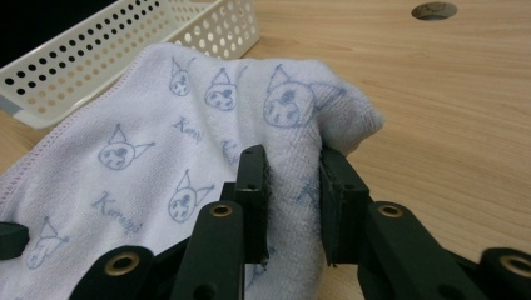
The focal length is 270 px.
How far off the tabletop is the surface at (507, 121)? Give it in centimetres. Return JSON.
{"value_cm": 0.0}
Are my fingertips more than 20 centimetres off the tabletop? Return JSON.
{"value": false}
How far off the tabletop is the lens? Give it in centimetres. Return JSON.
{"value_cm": 18.2}
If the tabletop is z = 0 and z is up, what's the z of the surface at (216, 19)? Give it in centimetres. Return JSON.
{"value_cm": 6.5}
